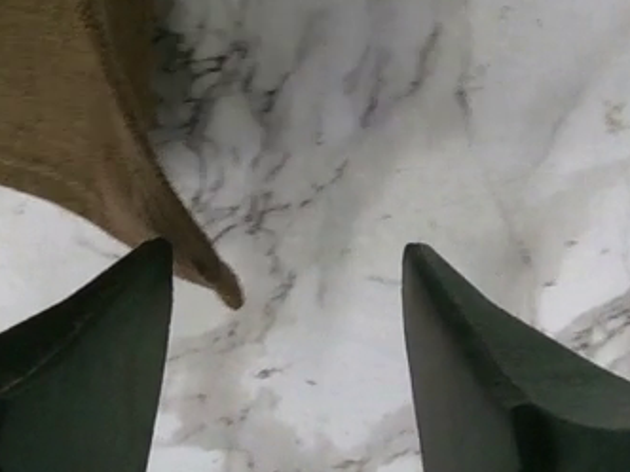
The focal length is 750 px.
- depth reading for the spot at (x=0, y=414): 2.8 inches.
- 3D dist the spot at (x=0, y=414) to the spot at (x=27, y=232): 5.3 inches.
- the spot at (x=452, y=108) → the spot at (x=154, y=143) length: 2.7 inches.
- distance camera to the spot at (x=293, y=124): 6.6 inches.
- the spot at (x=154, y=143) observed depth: 6.8 inches.
